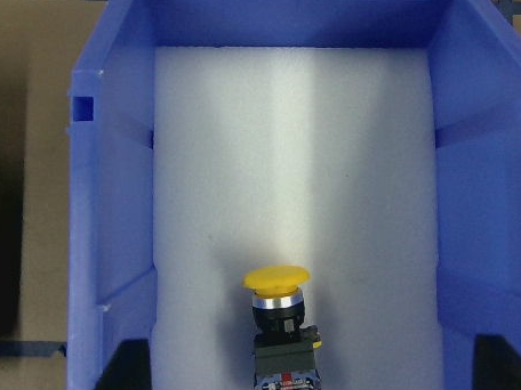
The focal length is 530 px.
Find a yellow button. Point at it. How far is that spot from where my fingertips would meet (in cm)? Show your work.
Where the fingertips would meet: at (308, 349), depth: about 16.0 cm
Yellow button: at (279, 281), depth: about 29.2 cm
Forward = object depth - fingertip depth = 29.2 - 16.0 = 13.2 cm
Right of the fingertips: about -0.6 cm
Down from the fingertips: about 1.0 cm
Total distance = sqrt(forward^2 + right^2 + down^2) = sqrt(13.2^2 + (-0.6)^2 + 1.0^2) = 13.3 cm
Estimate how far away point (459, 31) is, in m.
0.292
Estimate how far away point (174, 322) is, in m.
0.320
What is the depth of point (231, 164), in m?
0.329
